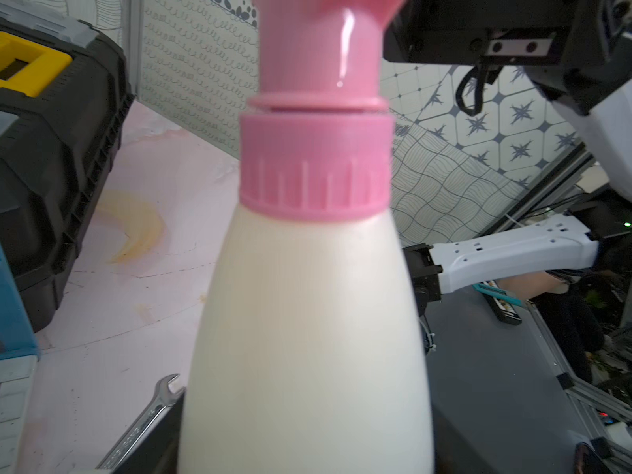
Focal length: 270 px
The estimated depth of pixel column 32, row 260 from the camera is 0.209 m.
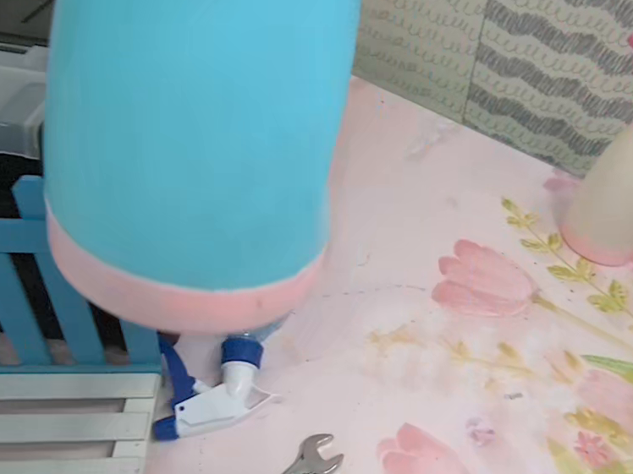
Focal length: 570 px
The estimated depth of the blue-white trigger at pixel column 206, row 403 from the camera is 0.417 m.
